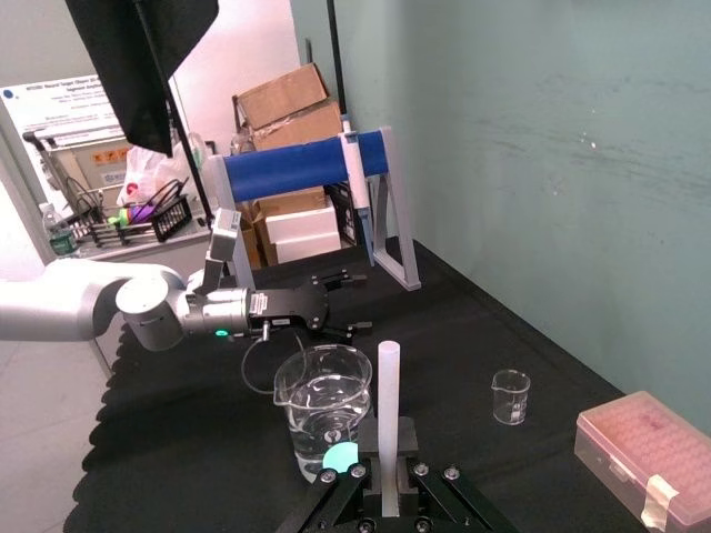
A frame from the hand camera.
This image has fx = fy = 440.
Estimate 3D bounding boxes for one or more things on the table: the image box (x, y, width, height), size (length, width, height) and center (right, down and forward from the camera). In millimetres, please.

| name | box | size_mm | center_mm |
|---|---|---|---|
| small glass beaker | [491, 369, 40, 56] | [37, 37, 50] | [176, 150, 491] |

